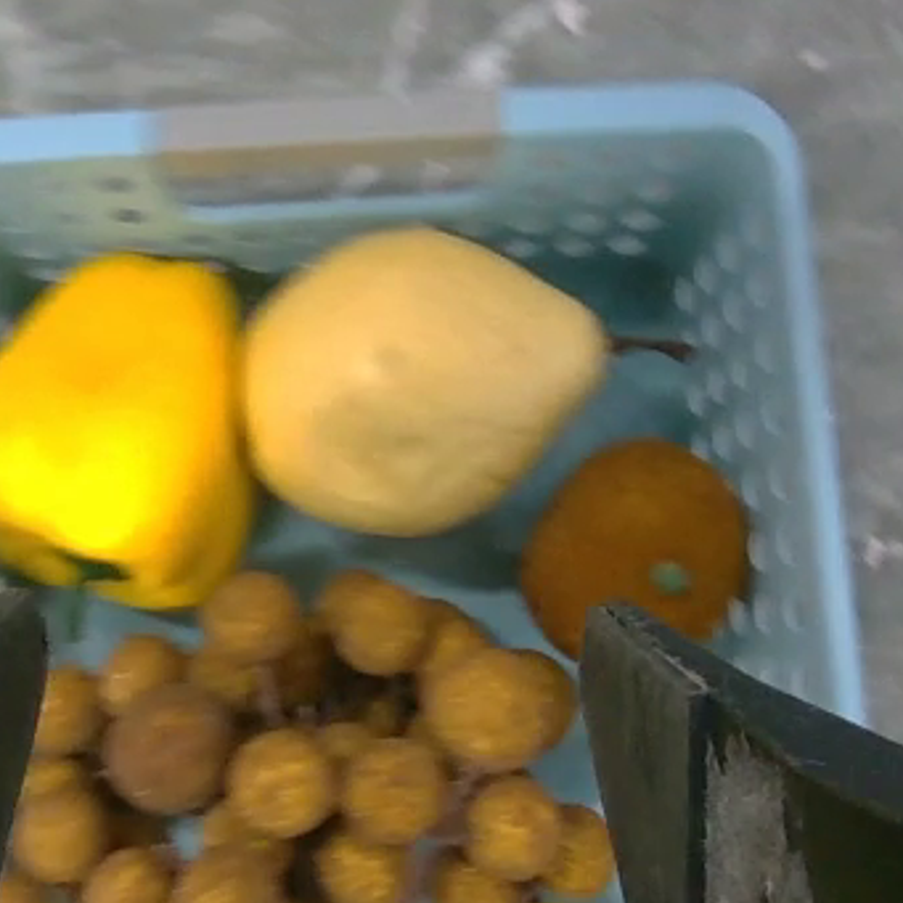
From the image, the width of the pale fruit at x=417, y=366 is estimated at 2.9 inches.
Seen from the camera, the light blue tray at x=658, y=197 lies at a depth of 10.2 inches.
